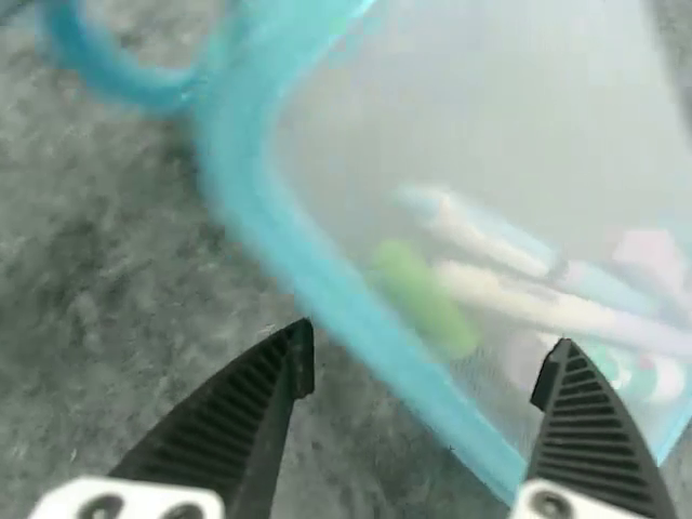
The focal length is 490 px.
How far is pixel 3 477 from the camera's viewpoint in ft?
0.455

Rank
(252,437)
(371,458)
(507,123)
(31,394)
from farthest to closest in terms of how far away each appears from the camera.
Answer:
(507,123), (371,458), (31,394), (252,437)

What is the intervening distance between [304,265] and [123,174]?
0.065 meters

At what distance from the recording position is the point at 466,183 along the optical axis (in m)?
0.194

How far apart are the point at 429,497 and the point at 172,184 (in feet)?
0.461

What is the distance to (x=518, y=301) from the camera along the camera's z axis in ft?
0.639

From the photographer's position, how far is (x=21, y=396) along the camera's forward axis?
0.468 ft

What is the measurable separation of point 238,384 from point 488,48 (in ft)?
0.569

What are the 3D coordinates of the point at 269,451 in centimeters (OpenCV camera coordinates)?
(-1.7, 3.9, 9.9)

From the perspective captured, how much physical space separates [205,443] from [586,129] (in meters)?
0.204

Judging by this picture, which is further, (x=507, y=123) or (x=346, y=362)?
(x=507, y=123)

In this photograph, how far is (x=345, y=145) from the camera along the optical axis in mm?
181

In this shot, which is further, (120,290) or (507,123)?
(507,123)

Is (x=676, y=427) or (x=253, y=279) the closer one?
(x=253, y=279)

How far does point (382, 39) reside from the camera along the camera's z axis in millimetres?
191

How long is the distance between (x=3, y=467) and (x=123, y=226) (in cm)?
7.8

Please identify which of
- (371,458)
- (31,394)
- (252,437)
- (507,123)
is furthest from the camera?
(507,123)

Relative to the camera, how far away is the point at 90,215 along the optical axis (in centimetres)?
15.4

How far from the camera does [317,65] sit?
0.596 feet

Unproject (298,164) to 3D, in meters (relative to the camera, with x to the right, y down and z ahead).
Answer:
(-0.020, -0.034, 0.175)

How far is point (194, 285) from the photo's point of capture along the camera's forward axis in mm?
160

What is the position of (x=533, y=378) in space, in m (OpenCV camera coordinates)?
(0.070, 0.047, 0.192)

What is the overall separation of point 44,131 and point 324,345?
0.370ft
